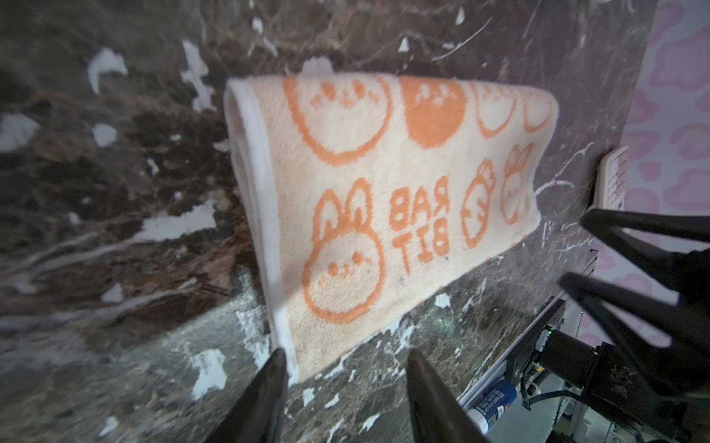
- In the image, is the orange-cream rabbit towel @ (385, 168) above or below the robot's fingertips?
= Above
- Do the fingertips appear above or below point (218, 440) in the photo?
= Above
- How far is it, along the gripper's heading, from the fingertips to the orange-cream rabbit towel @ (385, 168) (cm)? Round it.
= 6
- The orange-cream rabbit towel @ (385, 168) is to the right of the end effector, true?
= Yes
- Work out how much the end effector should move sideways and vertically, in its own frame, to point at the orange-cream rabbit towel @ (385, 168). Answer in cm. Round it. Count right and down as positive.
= [2, -5]
